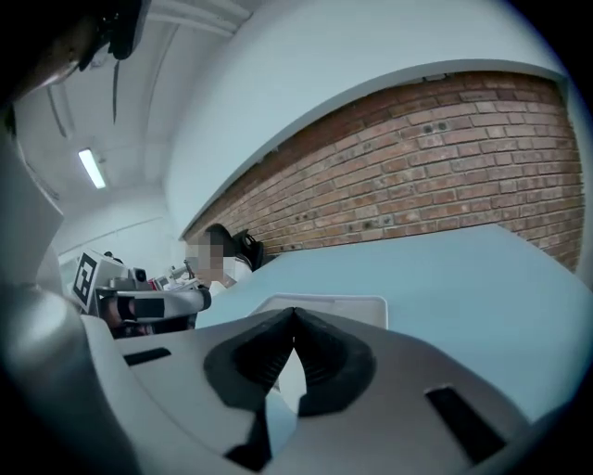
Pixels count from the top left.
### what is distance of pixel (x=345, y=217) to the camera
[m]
Depth: 0.707 m.

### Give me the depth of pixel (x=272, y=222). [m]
Its depth is about 1.016 m.

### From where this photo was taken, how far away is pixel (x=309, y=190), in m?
0.774 m or so.

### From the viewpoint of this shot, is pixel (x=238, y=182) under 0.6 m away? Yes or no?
no

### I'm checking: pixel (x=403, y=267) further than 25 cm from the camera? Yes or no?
yes

